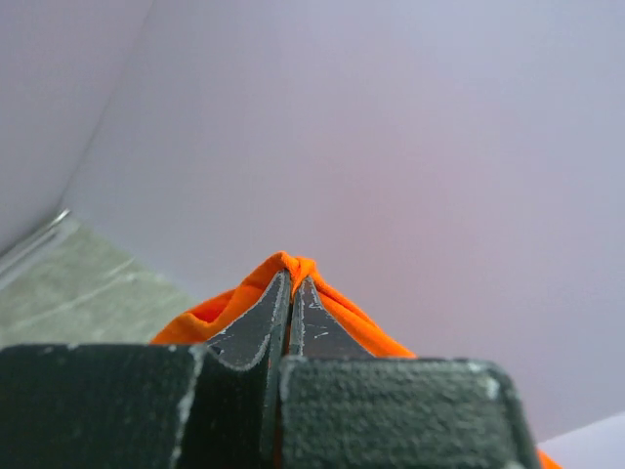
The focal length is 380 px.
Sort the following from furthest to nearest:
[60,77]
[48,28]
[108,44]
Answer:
[108,44], [60,77], [48,28]

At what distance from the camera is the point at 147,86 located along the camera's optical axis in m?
0.60

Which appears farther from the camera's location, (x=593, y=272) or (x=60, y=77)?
(x=593, y=272)

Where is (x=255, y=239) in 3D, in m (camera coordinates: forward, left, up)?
(0.728, 0.106, -0.005)

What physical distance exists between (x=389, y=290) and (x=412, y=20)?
46.3cm

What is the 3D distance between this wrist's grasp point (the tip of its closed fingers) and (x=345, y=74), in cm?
48.4

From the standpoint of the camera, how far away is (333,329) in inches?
3.55

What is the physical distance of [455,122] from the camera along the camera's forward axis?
57.0cm

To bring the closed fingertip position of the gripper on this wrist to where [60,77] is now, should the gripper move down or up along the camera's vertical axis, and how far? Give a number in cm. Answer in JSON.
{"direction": "up", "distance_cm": 21.0}

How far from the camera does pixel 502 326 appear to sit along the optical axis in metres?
0.76

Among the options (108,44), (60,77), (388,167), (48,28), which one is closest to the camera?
(48,28)

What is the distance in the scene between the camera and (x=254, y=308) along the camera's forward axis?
4.13 inches

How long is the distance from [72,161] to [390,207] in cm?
55.6

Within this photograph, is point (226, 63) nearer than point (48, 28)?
No

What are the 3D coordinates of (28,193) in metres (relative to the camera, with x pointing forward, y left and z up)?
(0.588, 0.439, 0.067)

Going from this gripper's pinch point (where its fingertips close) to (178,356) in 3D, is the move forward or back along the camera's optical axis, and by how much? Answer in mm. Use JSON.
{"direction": "back", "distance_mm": 115}

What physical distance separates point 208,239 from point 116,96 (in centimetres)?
29.1

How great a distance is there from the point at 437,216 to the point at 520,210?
0.431 feet

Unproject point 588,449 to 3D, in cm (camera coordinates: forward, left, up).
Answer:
(84.7, -62.0, -47.6)

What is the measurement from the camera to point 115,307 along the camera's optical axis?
0.69 meters

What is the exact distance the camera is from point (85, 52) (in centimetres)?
46.8

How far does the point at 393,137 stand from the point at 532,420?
76.7cm

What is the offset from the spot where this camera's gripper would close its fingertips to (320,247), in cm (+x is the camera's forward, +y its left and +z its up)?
(56.8, -2.4, -0.2)

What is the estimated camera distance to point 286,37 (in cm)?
54.2

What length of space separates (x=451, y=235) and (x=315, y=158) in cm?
27.3

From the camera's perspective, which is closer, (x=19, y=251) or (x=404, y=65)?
(x=404, y=65)

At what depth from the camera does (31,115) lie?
0.46 metres
